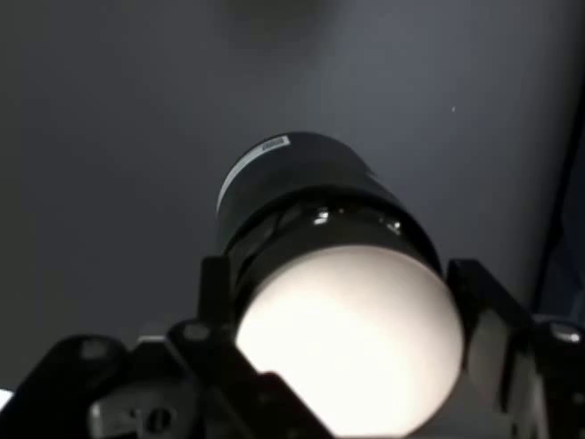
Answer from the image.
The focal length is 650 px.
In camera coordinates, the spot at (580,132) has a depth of 41.4 cm.
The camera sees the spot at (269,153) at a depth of 22.6 cm.
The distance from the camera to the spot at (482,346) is 14.9 cm.
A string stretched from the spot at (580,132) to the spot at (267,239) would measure 31.3 cm.
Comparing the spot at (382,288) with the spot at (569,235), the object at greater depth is the spot at (569,235).
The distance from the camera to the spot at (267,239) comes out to 16.4 cm.
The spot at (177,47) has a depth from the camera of 40.0 cm.
